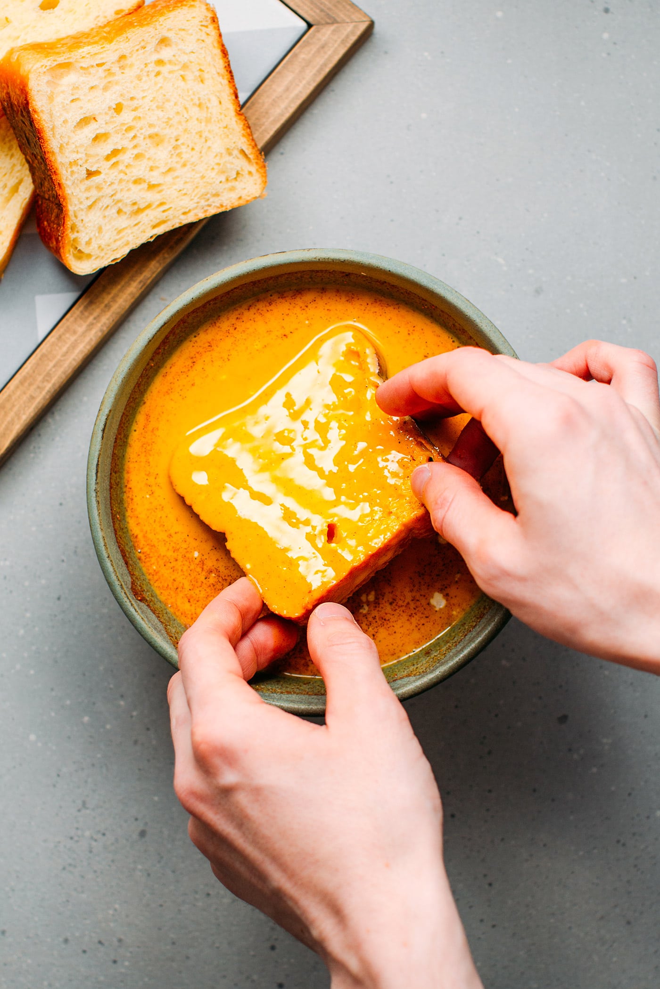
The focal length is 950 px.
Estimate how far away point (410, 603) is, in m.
0.45
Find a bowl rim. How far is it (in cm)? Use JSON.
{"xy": [214, 292], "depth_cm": 43.2}
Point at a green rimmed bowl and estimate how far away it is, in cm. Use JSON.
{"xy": [138, 384], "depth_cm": 44.1}
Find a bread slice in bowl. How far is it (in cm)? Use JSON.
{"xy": [310, 478], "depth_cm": 42.8}
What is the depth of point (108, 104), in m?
0.47
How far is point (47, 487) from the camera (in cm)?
50.4
